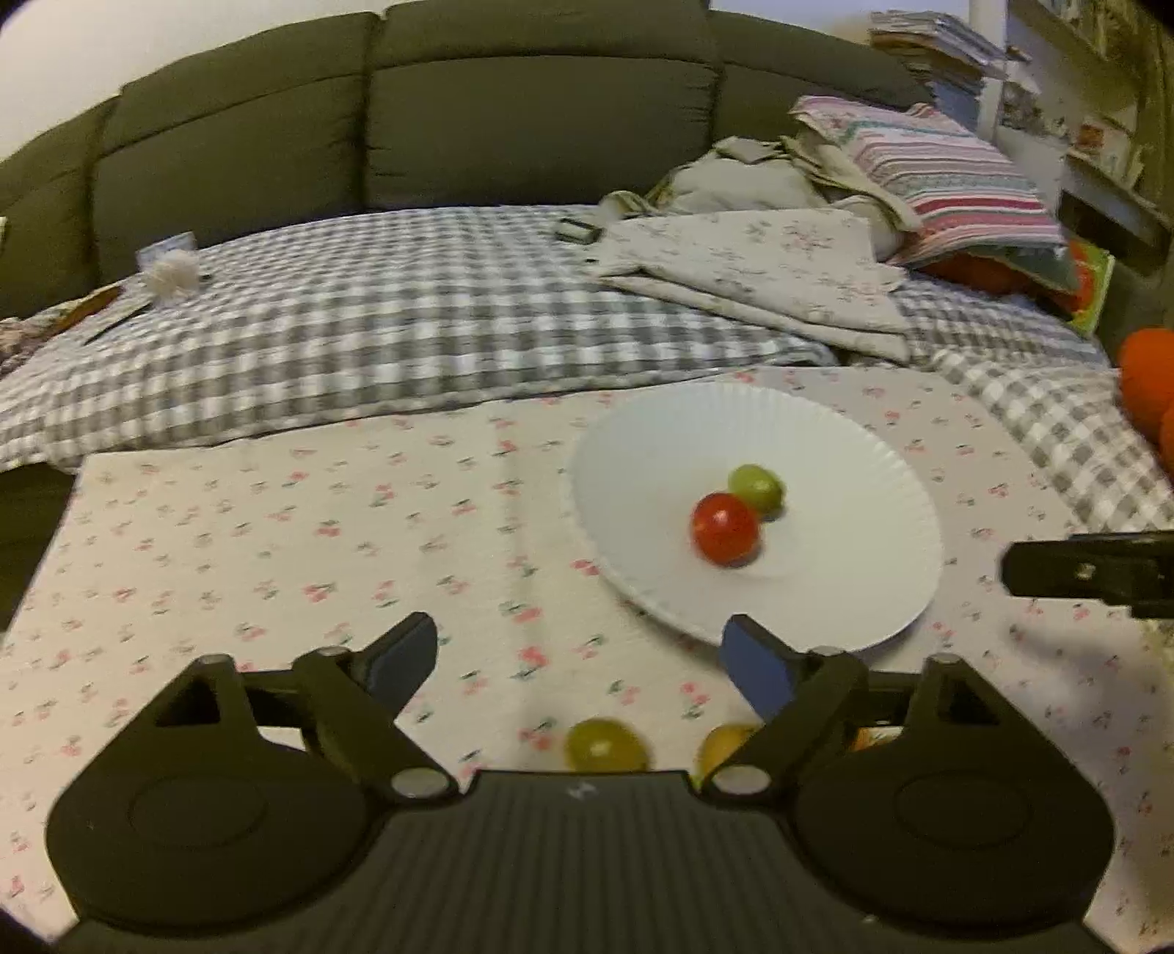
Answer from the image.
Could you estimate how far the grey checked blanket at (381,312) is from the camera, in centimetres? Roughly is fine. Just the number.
41
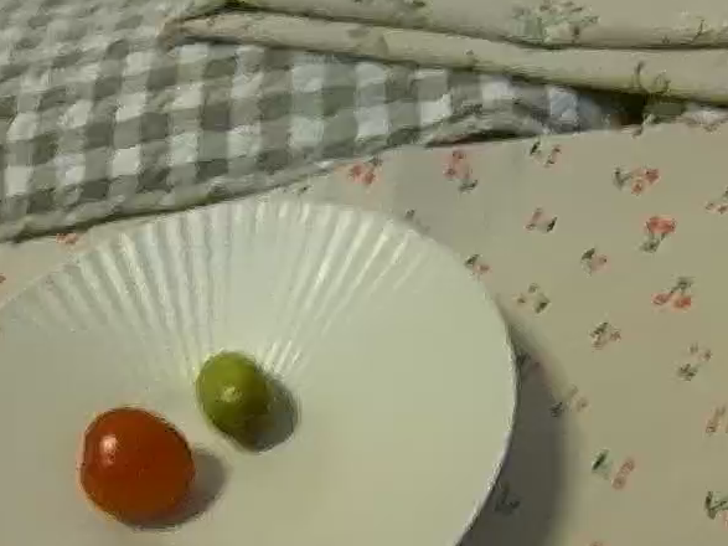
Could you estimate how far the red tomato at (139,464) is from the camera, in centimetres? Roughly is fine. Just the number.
30
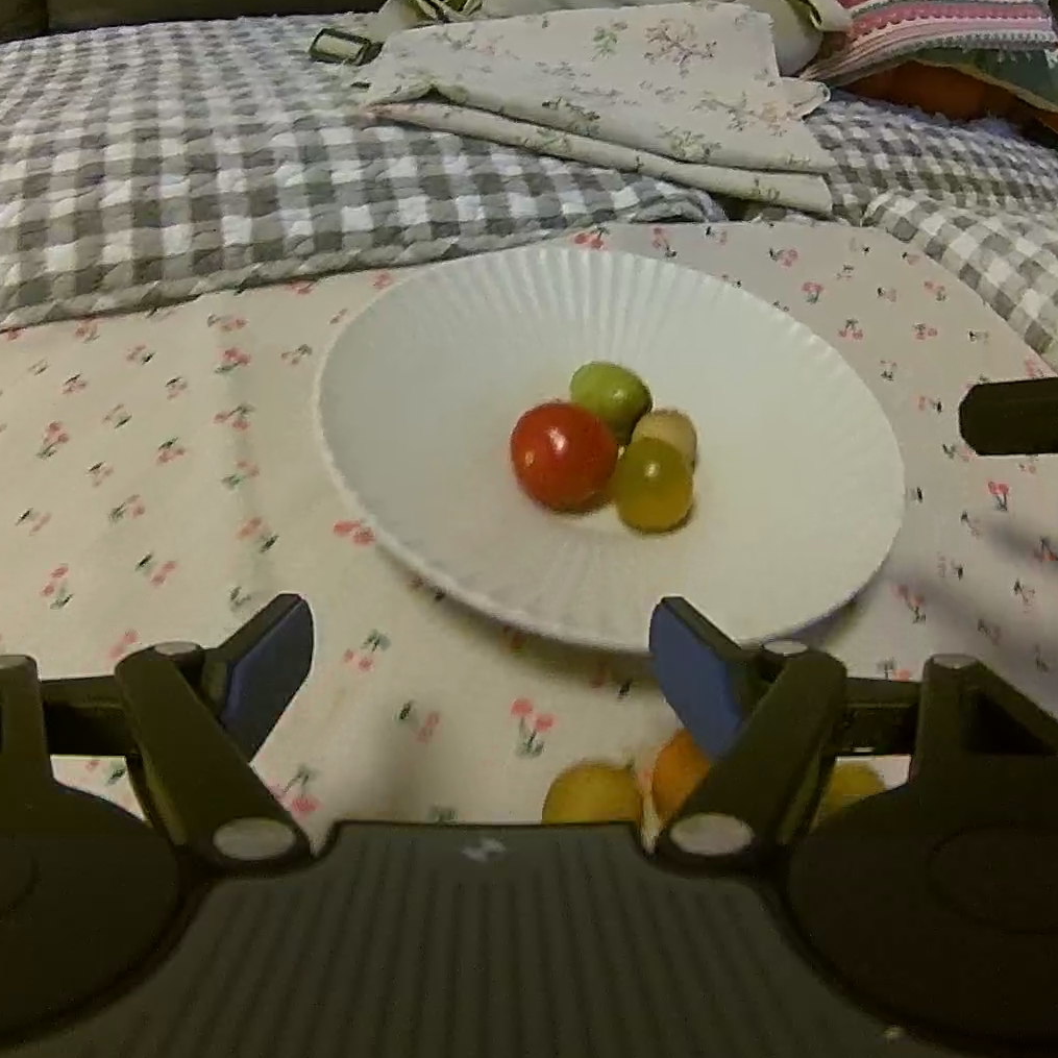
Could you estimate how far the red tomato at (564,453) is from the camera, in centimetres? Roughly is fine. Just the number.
26
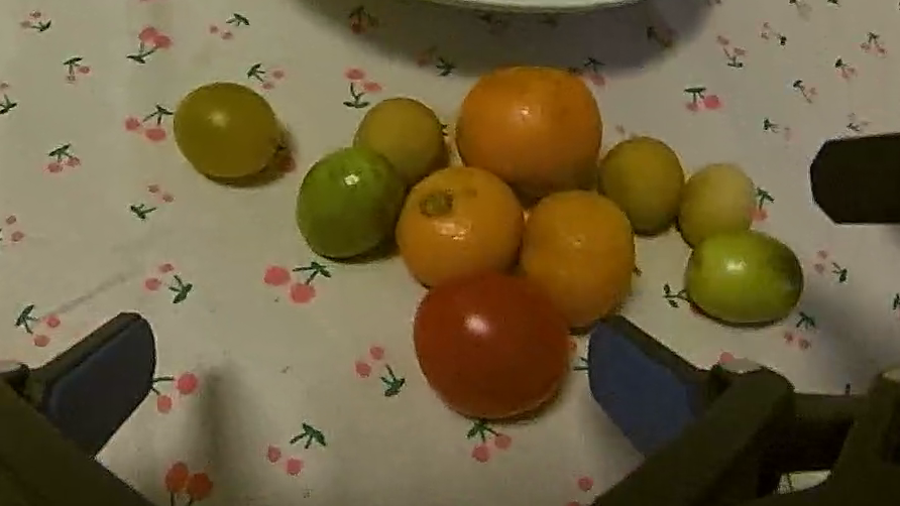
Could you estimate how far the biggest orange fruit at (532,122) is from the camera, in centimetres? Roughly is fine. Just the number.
21
